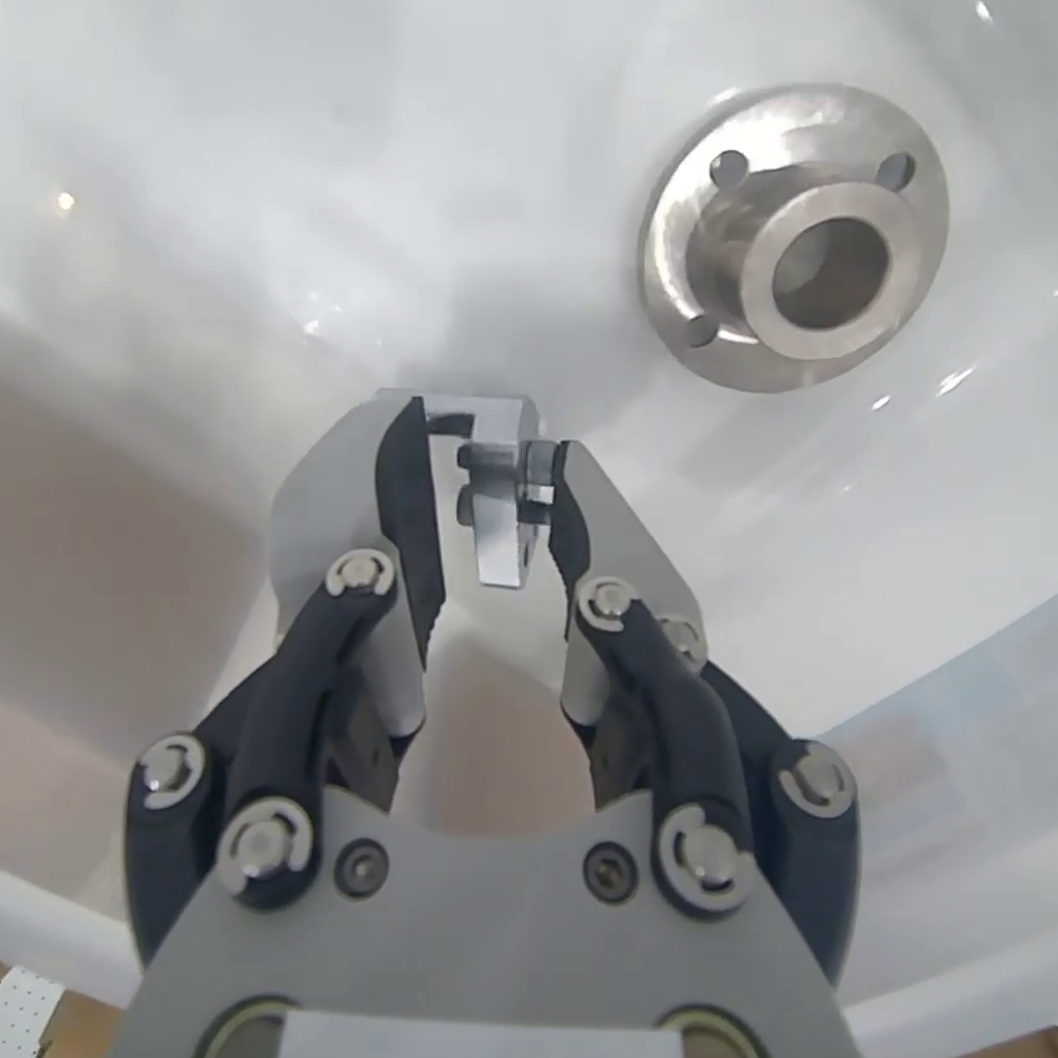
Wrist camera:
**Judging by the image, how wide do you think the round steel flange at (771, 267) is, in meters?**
0.059 m

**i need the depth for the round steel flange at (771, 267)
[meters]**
0.103 m

